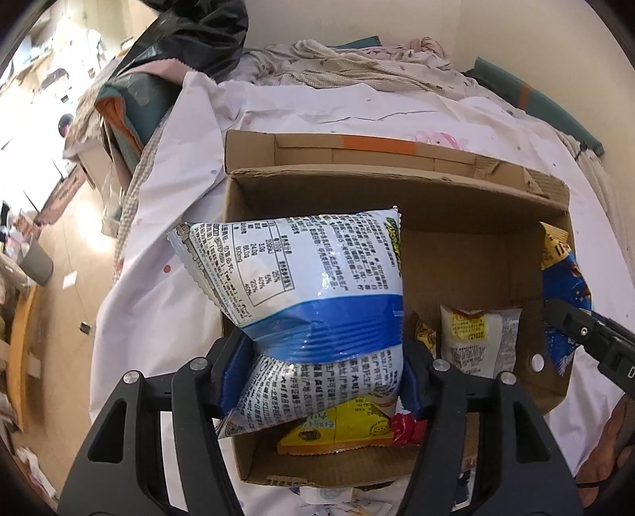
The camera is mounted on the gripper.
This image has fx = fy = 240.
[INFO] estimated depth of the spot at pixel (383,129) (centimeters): 45.1
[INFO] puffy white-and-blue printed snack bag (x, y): (313,302)
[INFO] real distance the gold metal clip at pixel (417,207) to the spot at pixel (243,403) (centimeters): Gold metal clip not visible.
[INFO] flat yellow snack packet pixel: (341,429)
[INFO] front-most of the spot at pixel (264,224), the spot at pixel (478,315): spot at pixel (264,224)
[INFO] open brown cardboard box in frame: Yes.
